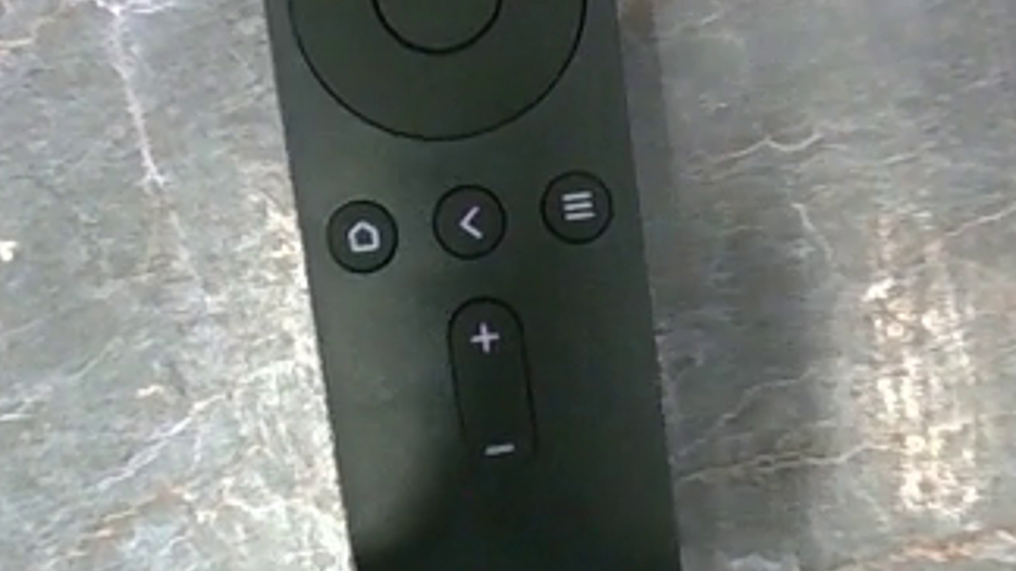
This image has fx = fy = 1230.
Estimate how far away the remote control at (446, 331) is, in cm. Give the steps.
True size ~ 3.8 cm
Opposite edges: (320, 348), (650, 306)
Size in the image = sqrt((650 - 320)**2 + (348 - 306)**2) = 333 px
Depth = focal length * true size / size in the image = 1230 * 3.8 / 333 = 14.0 cm
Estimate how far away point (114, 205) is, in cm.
15.7
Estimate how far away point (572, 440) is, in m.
0.144
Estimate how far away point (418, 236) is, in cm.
13.9
